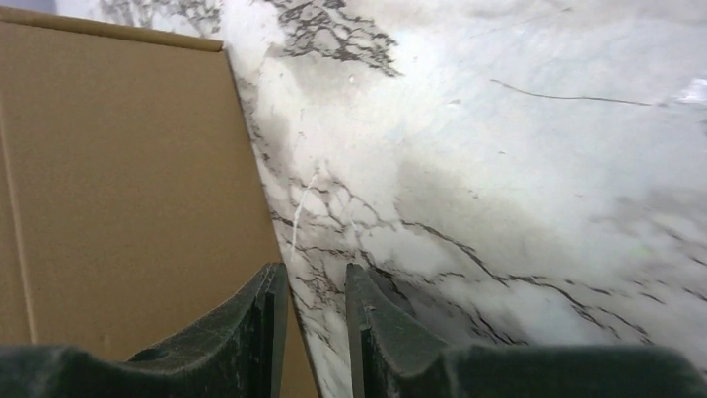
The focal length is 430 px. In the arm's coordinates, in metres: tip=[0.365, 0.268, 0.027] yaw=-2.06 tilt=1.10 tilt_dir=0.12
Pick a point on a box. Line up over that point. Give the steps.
Box: pixel (92, 229)
Spot straight below the gripper: (343, 268)
Gap right in the picture ≈ -0.050 m
Gap up in the picture ≈ 0.015 m
Picture right, in the arm's axes = (cos(yaw), sin(yaw)) = (cos(-2.06), sin(-2.06)) = (-0.470, -0.883)
Picture up, in the arm's axes = (-sin(yaw), cos(yaw)) = (0.883, -0.470)
Move = gap right * picture right + gap up * picture up = -0.050 * (-0.470, -0.883) + 0.015 * (0.883, -0.470) = (0.037, 0.037) m
Goal = tip + move = (0.365, 0.268) + (0.037, 0.037) = (0.402, 0.305) m
Distance to move = sqrt(0.037^2 + 0.037^2) = 0.052 m
Lined up to begin with (within 0.02 m)? 0.052 >= 0.02, so no
